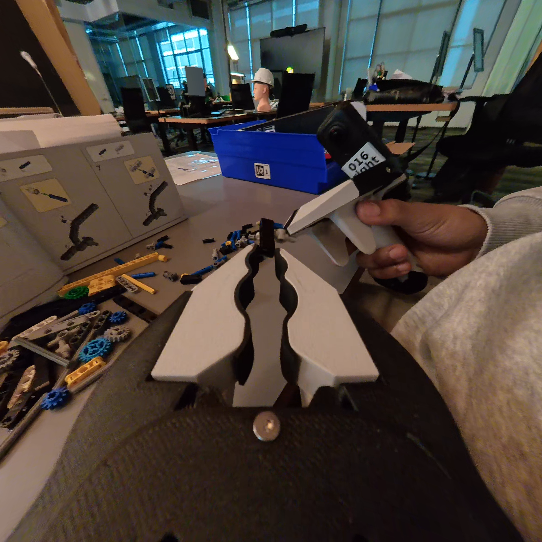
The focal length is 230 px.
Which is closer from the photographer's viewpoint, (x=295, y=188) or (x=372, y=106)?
(x=295, y=188)

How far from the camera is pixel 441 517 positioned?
1.53 inches

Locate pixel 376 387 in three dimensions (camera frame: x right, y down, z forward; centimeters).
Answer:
(2.9, 3.2, 6.2)

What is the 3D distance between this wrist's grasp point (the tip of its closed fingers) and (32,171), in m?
0.270

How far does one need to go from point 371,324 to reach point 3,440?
0.219m

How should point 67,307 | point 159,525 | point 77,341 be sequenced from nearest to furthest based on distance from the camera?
1. point 159,525
2. point 77,341
3. point 67,307

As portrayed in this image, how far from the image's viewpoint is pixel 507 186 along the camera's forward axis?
2334 mm

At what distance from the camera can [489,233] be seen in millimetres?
184

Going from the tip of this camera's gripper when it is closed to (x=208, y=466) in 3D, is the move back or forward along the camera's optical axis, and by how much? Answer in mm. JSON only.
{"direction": "back", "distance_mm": 108}

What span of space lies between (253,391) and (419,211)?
0.632ft

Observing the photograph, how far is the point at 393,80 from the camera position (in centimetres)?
129.2

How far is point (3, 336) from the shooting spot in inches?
7.54

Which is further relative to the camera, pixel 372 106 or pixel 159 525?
pixel 372 106

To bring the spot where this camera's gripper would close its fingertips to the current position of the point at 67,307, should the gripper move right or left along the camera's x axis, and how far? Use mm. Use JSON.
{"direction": "left", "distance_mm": 192}

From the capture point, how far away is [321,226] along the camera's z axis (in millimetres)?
200

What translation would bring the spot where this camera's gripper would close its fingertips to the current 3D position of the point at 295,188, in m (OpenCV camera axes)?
(0.050, -0.154, 0.309)

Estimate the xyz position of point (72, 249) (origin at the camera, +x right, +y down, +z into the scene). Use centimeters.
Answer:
(-23.1, -2.5, 26.5)

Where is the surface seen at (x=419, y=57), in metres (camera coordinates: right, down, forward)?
(3.057, -4.409, 4.694)

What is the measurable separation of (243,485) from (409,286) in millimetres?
231

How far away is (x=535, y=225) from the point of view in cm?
17.7

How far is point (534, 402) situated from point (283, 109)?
8.548 ft

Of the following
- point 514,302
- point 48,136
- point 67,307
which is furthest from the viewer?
point 48,136

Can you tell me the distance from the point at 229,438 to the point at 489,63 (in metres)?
7.137

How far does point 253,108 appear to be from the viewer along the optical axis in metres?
3.611

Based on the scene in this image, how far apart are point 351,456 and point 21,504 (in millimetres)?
177

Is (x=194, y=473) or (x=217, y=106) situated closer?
(x=194, y=473)

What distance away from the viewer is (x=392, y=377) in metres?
0.064
